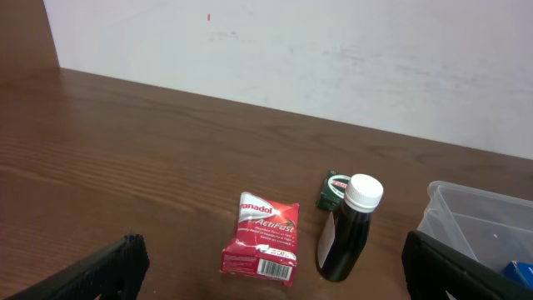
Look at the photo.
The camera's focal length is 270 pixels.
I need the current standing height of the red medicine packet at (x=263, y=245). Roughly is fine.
roughly 4 cm
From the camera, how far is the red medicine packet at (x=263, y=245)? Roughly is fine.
roughly 26 cm
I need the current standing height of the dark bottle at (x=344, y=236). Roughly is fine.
roughly 11 cm
